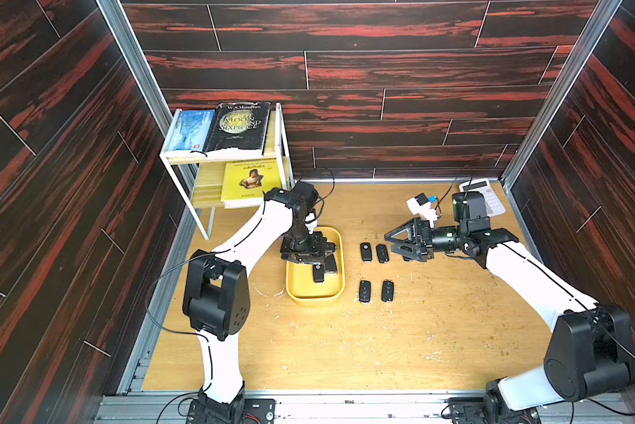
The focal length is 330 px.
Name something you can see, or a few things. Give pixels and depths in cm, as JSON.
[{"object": "blue book", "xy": [189, 137], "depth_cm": 85.6}, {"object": "black book", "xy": [237, 132], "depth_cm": 86.4}]
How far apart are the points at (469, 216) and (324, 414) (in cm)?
56.5
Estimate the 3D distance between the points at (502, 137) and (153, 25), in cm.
109.1
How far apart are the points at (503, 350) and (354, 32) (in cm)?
90.5
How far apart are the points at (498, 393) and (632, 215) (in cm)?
49.6
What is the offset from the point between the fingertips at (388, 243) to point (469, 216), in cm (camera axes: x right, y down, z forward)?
15.0, -6.5, -10.8
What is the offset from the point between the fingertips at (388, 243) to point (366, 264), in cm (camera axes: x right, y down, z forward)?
-3.1, 8.7, 23.7
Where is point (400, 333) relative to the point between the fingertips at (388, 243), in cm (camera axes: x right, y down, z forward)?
4.8, 25.1, 9.9
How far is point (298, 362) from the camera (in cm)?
83.5
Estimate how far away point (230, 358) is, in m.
0.60
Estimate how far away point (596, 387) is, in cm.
43.8
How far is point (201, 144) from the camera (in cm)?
83.4
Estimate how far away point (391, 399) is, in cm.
78.7
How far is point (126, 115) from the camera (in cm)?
87.4
